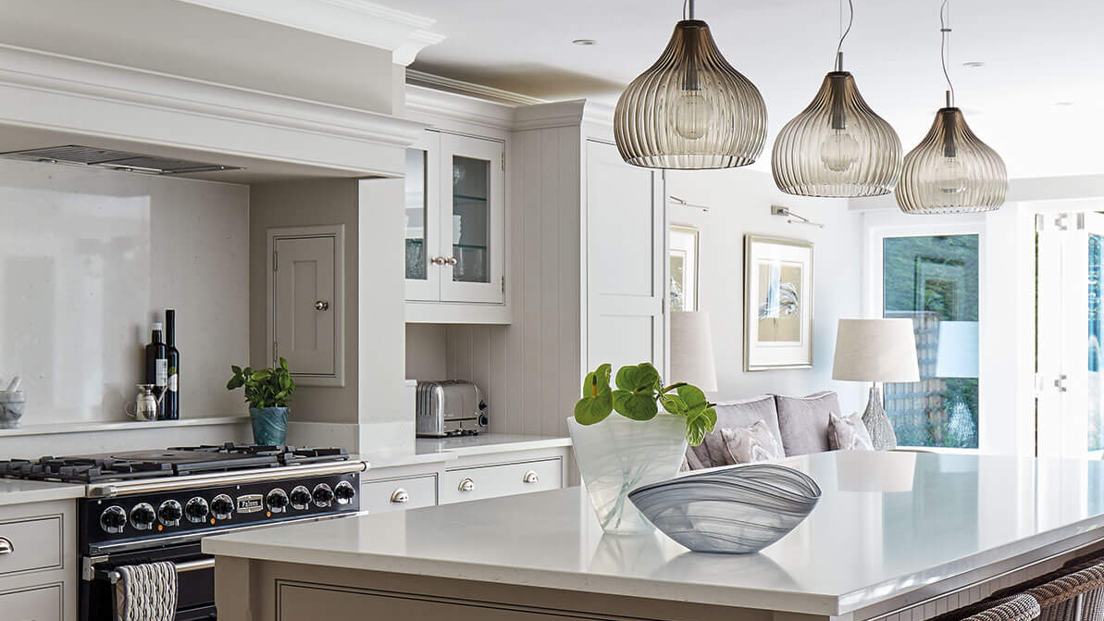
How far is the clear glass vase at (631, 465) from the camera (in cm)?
297.5
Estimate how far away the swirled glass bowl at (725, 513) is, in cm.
271.1
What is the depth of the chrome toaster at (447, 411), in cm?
665.2
